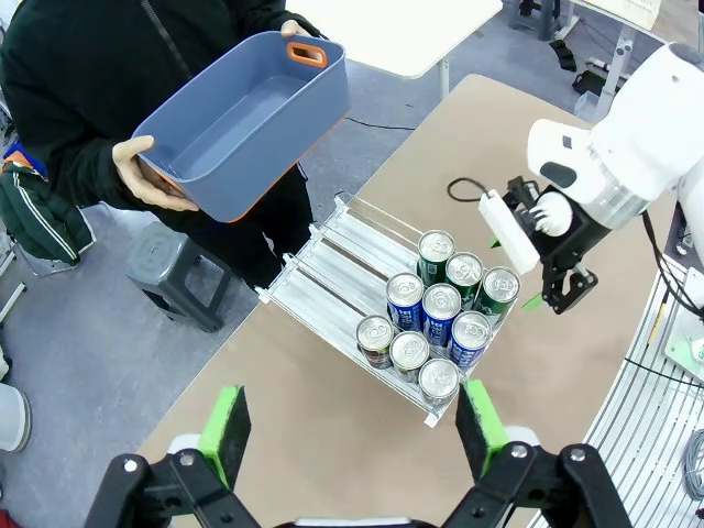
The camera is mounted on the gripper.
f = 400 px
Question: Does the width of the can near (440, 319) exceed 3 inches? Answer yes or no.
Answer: no

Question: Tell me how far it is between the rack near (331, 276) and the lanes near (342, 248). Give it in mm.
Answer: 60 millimeters

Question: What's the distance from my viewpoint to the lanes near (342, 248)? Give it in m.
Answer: 0.727 meters

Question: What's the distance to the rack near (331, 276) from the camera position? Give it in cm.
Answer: 70.5 centimeters

